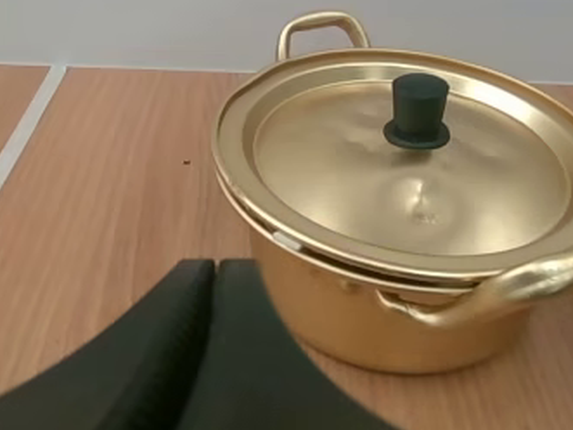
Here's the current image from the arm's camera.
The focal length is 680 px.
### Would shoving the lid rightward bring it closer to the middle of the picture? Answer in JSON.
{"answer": "no"}

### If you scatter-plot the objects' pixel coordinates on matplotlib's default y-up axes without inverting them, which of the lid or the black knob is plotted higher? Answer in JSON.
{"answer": "the lid"}

